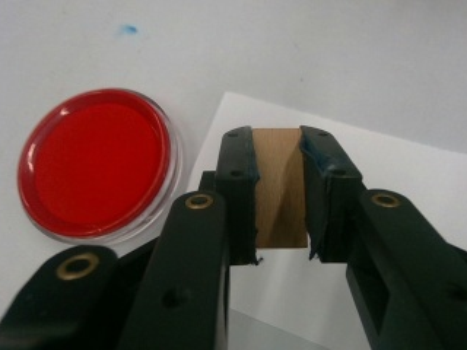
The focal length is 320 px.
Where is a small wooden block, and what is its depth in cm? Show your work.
Position in the image: (279, 181)
Endpoints: (278, 128), (281, 246)
Size in the image = √((281 - 278)² + (246 - 128)²) = 118 px
True size ≈ 3.7 cm
Distance = focal length · true size / size in the image = 320 · 3.7 / 118 = 10.0 cm
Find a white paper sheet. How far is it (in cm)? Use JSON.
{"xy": [415, 181], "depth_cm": 14.5}
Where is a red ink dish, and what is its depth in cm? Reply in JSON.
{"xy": [94, 165], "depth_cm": 15.1}
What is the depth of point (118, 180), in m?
0.147
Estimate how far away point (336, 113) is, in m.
0.160
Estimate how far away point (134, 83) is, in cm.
17.9
